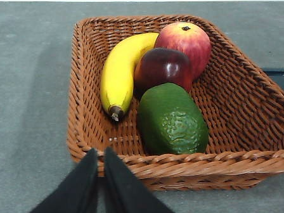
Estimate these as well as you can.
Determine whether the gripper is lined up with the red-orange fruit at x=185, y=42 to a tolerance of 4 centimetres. No.
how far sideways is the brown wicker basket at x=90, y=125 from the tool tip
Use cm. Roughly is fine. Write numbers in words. Left by one centimetre.
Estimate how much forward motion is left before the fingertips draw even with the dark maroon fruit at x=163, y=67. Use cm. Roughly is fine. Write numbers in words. Eighteen centimetres.
